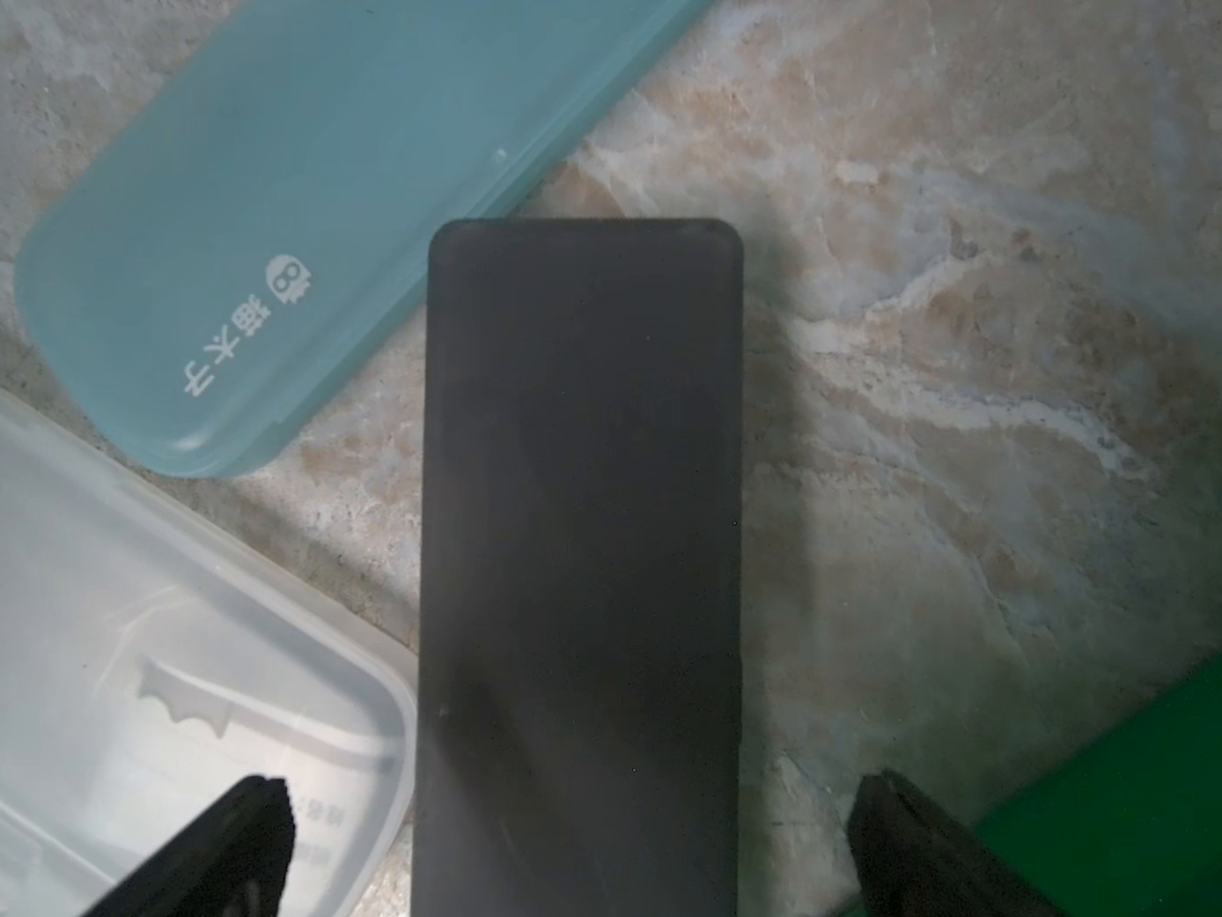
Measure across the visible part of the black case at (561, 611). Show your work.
Actual size ~ 6.5 cm
Edges: (420, 609), (740, 615)
Apparent size = sqrt((740 - 420)**2 + (615 - 609)**2) = 320 px
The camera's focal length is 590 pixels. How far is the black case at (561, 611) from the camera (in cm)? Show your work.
Distance from the camera = focal length * actual size / apparent size = 590 * 6.5 / 320 = 12.0 cm
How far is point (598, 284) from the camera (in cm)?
12.0
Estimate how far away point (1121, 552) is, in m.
0.140
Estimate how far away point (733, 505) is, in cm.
11.9
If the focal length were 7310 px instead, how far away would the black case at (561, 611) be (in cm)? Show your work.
Distance from the camera = focal length * actual size / apparent size = 7310 * 6.5 / 320 = 148.5 cm
